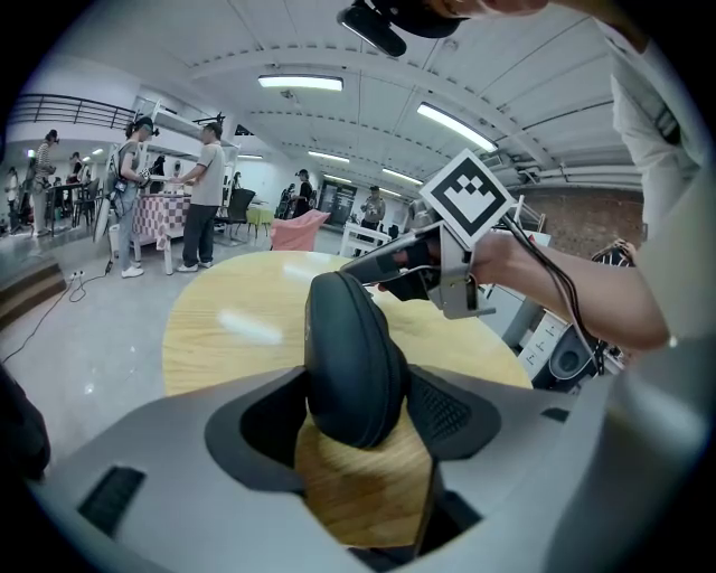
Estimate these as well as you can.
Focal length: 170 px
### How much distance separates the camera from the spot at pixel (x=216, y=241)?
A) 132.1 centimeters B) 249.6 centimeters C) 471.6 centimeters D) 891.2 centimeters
B) 249.6 centimeters

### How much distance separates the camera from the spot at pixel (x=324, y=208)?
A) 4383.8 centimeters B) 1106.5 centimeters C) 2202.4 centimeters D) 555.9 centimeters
D) 555.9 centimeters

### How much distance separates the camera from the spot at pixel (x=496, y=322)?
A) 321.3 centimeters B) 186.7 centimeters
B) 186.7 centimeters

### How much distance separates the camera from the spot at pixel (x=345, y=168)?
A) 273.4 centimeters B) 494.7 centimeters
B) 494.7 centimeters

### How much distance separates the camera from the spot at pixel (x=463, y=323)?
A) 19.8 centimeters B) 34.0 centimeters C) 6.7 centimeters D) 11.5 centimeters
B) 34.0 centimeters

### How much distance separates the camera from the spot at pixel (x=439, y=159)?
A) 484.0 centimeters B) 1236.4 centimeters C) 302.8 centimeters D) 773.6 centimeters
C) 302.8 centimeters

